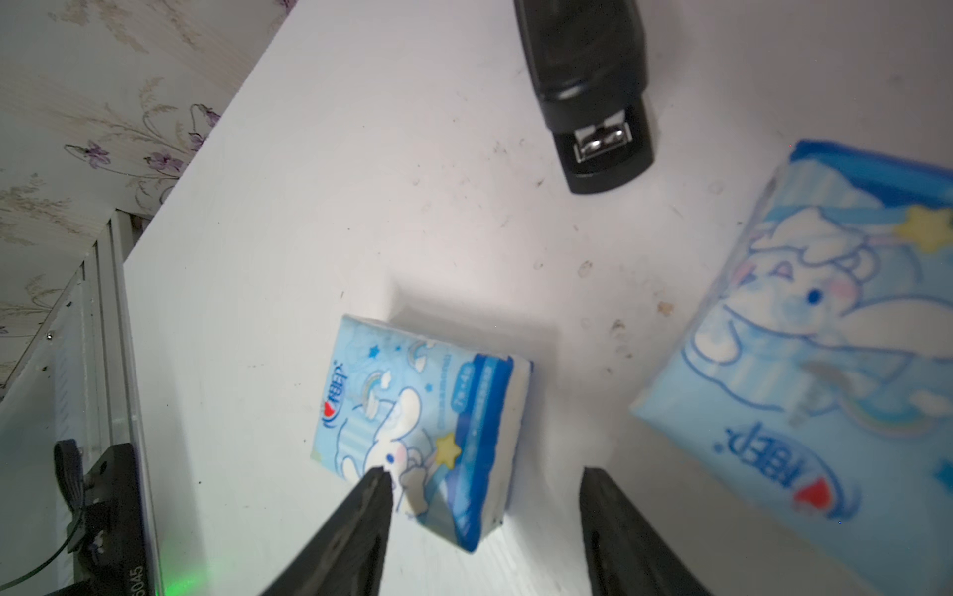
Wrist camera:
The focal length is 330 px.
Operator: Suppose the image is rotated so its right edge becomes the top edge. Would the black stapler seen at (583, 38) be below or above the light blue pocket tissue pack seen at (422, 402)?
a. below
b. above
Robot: b. above
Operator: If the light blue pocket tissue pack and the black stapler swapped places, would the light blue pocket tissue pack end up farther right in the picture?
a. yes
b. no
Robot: a. yes
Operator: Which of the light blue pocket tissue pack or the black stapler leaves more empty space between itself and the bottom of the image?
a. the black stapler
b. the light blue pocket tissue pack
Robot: a. the black stapler
